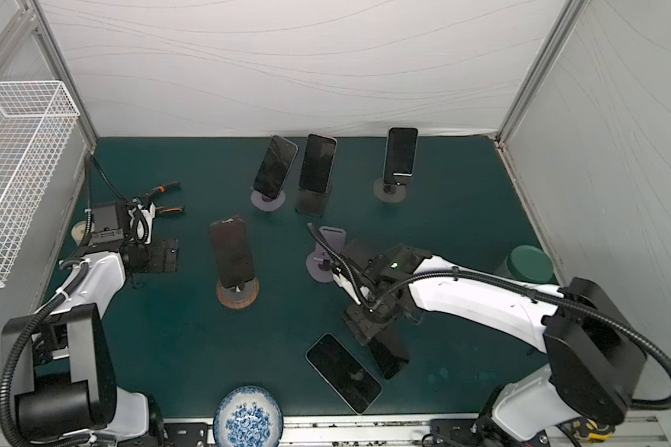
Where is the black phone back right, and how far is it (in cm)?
(399, 137), 103.4 cm
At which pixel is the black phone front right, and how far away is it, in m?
(326, 353), 0.849 m
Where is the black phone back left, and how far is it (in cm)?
(279, 158), 101.1 cm
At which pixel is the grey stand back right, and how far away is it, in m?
(387, 192), 1.129 m
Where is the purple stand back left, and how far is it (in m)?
(262, 202), 1.106 m
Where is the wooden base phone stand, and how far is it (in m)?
(241, 296), 0.930 m
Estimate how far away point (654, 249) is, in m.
0.79
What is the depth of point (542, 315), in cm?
46.9
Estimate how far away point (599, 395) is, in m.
0.44
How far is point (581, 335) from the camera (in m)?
0.44
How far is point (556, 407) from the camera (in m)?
0.53
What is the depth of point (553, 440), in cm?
77.6
